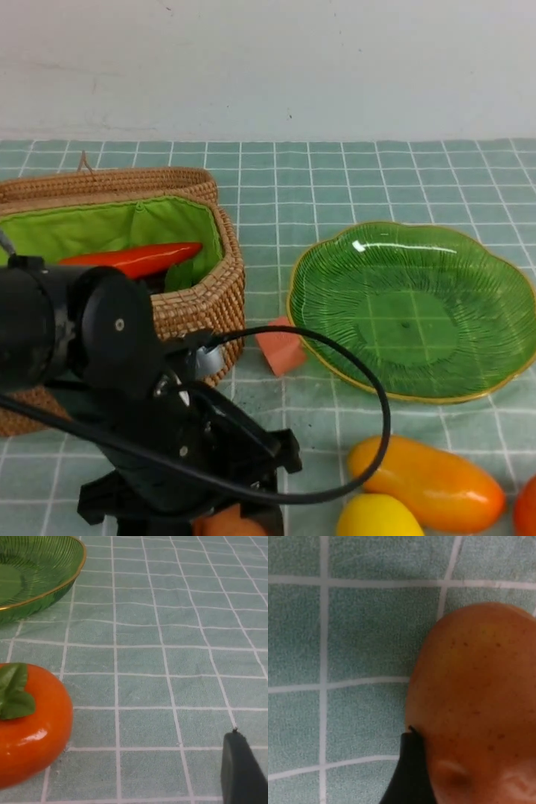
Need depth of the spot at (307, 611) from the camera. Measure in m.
0.111
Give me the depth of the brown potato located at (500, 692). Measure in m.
0.106
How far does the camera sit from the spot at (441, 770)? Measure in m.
0.106
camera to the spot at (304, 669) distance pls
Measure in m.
0.118
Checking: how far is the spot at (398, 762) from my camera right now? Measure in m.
0.094
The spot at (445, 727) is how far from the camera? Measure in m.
0.109
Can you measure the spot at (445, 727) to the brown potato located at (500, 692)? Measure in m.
0.020
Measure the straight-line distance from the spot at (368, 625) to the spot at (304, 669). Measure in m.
0.028
